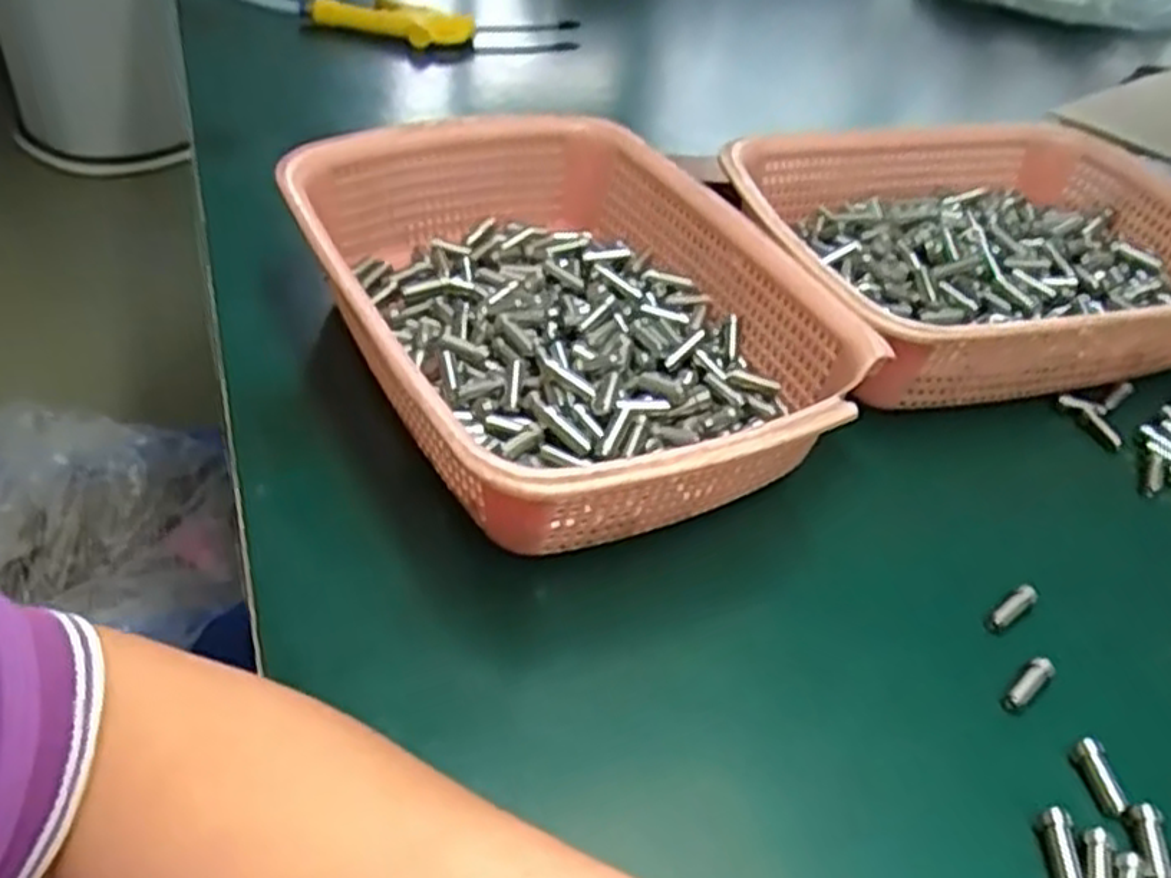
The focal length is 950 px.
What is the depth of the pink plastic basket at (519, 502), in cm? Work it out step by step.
Endpoints: (445, 120), (709, 512)
Real size ≈ 23.8 cm
Size in pixels = √((709 − 445)² + (512 − 120)²) = 473 px
Distance = focal length × real size / size in pixels = 950 × 23.8 / 473 = 47.8 cm
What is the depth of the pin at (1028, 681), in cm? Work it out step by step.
Endpoints: (1050, 660), (1004, 709)
Real size ≈ 2.7 cm
Size in pixels = √((1050 − 1004)² + (709 − 660)²) = 67 px
Distance = focal length × real size / size in pixels = 950 × 2.7 / 67 = 38.3 cm
